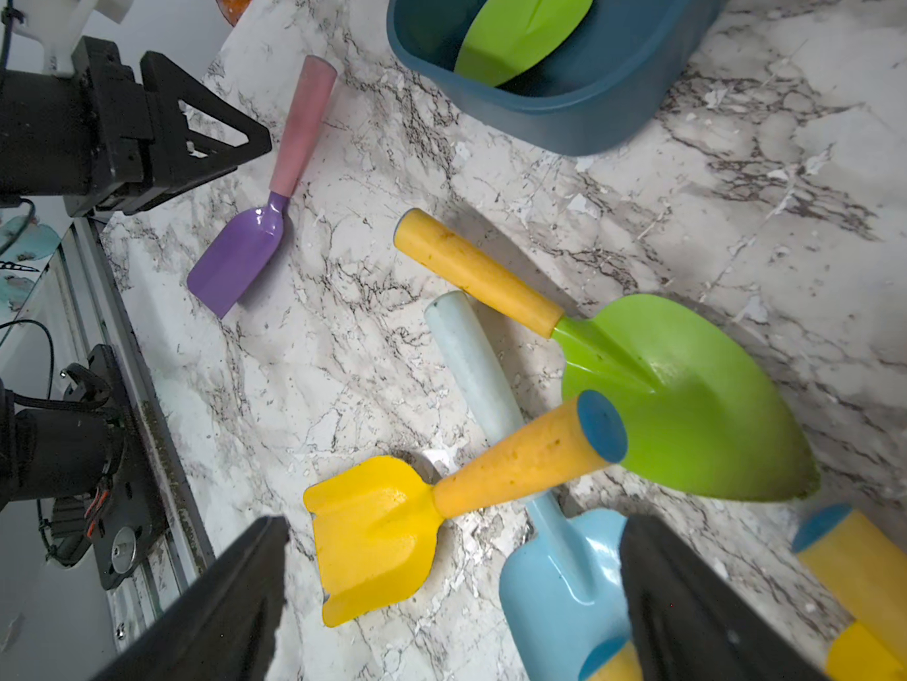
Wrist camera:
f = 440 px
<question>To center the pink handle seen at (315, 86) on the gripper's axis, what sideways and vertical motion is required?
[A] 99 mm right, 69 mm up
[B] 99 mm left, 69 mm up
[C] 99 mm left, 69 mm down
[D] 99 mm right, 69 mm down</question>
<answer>B</answer>
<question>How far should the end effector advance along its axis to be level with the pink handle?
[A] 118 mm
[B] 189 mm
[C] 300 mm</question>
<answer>C</answer>
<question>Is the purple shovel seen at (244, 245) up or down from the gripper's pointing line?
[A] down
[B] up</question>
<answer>A</answer>
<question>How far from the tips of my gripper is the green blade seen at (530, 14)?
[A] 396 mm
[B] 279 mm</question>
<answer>B</answer>
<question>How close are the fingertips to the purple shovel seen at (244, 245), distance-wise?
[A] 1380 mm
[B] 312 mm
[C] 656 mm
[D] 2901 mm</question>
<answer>B</answer>
